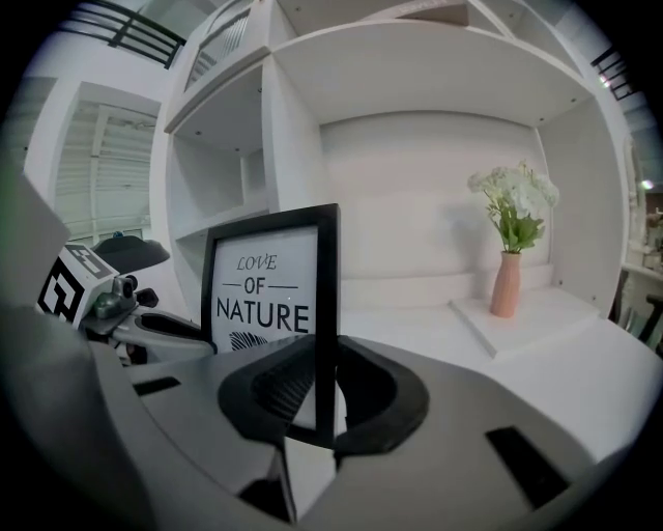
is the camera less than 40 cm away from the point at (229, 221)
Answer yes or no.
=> yes
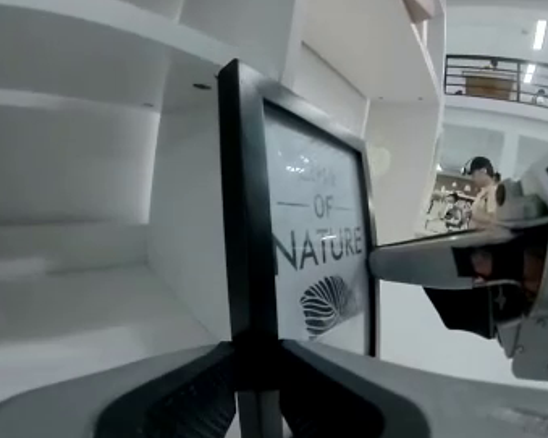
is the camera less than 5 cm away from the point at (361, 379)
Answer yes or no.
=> no
